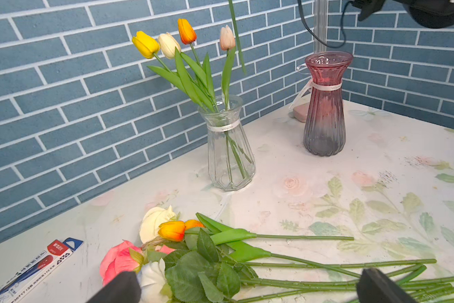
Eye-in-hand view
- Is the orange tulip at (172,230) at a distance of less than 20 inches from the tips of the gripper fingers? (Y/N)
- Y
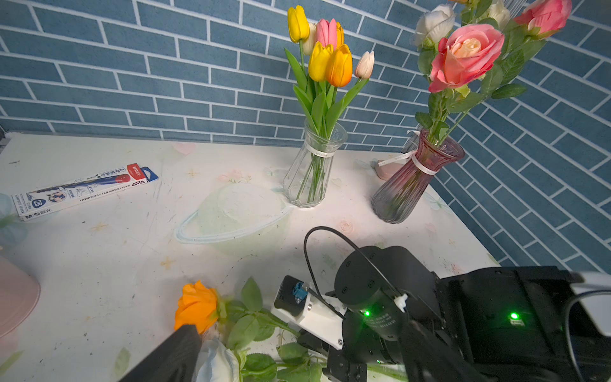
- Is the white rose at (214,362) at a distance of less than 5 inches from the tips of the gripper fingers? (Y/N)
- N
